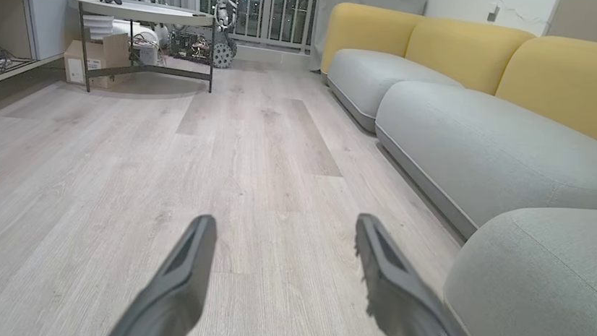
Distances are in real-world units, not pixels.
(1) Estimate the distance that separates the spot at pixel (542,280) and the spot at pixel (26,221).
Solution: About 1.15 m.
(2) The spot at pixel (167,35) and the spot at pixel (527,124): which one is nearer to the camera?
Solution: The spot at pixel (527,124).
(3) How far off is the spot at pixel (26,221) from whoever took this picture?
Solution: About 0.91 m.
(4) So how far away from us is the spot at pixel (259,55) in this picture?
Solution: About 3.63 m.
